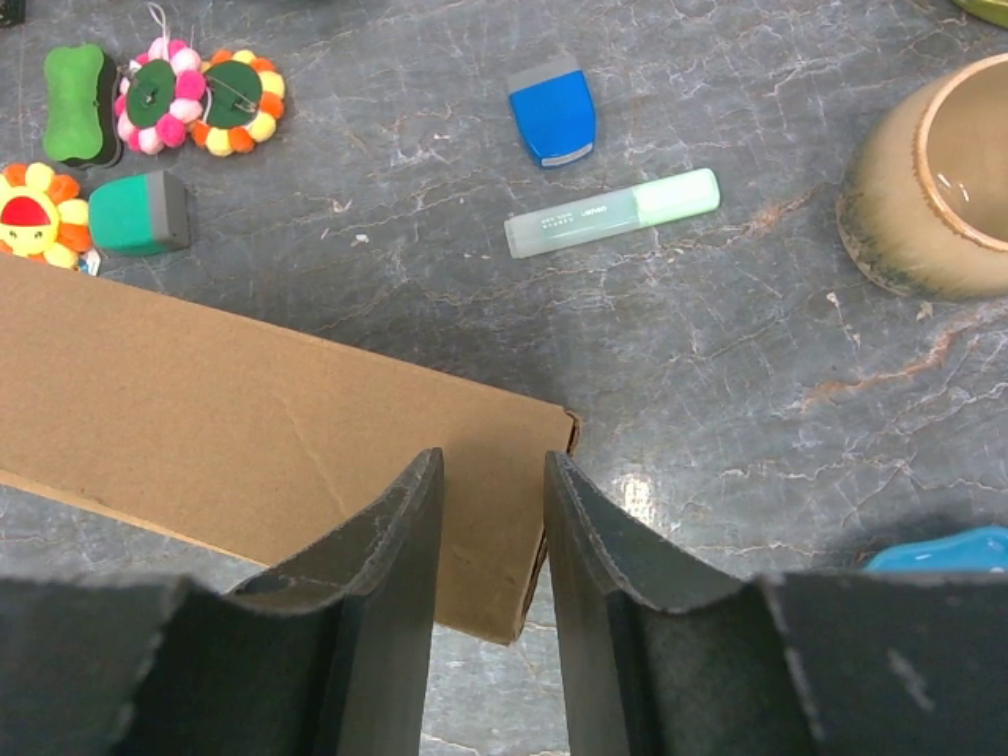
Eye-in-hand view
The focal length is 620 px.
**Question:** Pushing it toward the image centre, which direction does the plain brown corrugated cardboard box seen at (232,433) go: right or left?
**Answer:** Right

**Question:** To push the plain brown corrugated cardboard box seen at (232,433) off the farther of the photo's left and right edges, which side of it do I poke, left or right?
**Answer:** Left

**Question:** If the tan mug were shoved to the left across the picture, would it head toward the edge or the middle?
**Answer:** The middle

